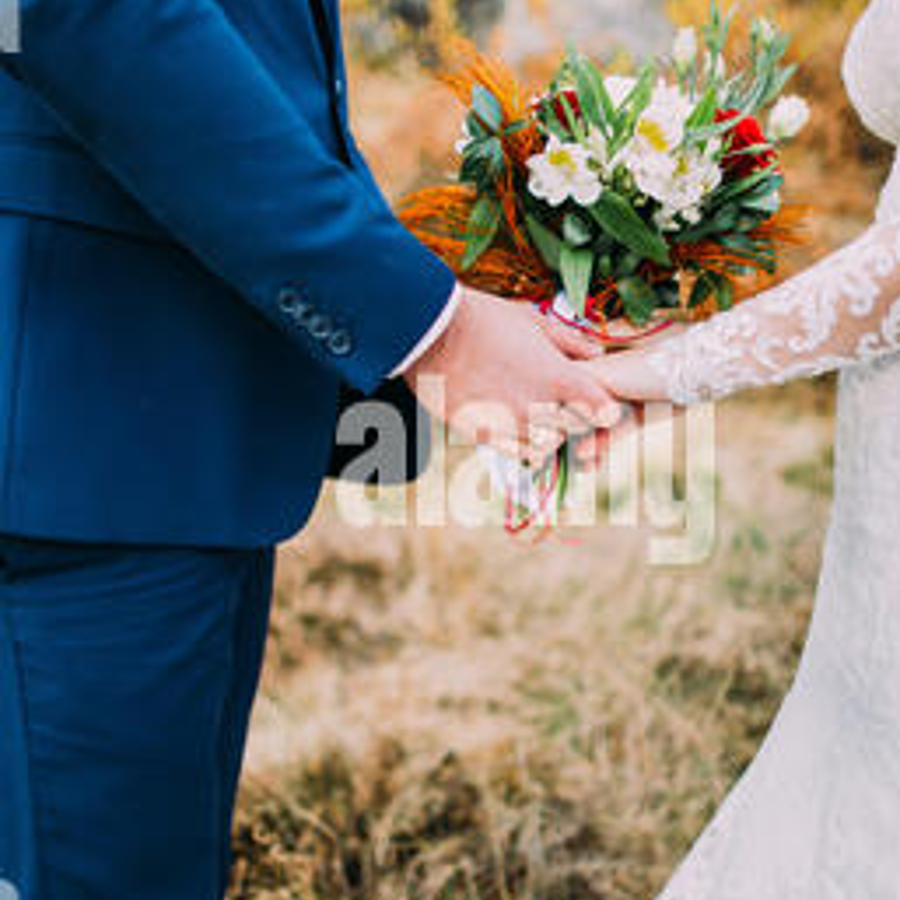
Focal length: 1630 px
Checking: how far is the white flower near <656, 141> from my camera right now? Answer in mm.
1214
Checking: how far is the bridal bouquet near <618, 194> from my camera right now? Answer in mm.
1217
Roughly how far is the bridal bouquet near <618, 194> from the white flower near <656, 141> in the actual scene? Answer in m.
0.048
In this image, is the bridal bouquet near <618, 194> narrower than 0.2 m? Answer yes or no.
No
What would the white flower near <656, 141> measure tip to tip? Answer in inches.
3.3
